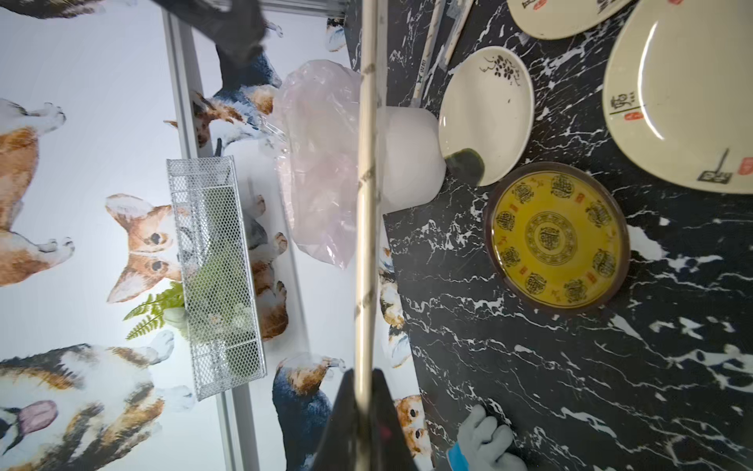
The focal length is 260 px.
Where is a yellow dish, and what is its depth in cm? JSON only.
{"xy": [558, 247], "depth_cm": 27.6}
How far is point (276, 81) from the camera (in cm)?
68.1
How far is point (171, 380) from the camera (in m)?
0.52
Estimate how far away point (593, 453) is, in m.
0.28
